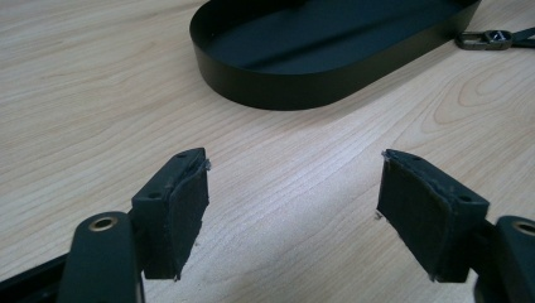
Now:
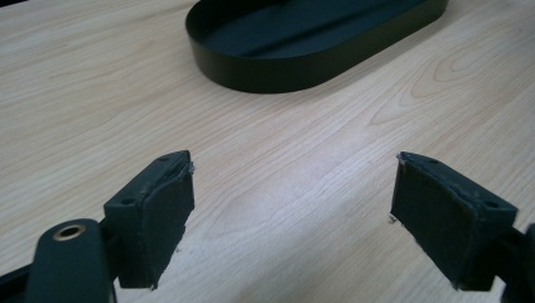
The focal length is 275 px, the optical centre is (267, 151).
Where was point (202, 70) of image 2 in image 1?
[206, 79]
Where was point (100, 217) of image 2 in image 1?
hidden
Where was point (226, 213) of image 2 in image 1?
[227, 253]
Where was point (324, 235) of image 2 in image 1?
[338, 287]
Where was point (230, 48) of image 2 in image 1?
[237, 55]
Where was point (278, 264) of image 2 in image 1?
out of view
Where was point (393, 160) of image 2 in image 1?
hidden
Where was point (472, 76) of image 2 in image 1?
[500, 101]
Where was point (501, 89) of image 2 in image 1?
[533, 118]
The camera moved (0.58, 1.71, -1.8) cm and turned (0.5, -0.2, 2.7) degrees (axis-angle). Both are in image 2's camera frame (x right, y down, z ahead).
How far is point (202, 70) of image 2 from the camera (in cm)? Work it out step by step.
In image 1: (206, 79)
Lens distortion: small
With the camera's turn undone = (206, 79) rotated by (-0.5, 0.2, -2.7) degrees = (204, 85)
Parallax in y = 85 - 70 = 15 px
Pixels from centre = 85 - 151 = -66 px
Depth = (focal length * move down - pixels from centre * move ahead) / parallax = (275 * 1.71 - (-66) * (-1.8)) / 15 = (470.25 - 118.8) / 15 = 351.45 / 15 = 23.4 cm
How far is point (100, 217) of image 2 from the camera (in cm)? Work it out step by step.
In image 1: hidden, so can't triangulate
Depth by eye: about 14.9 cm
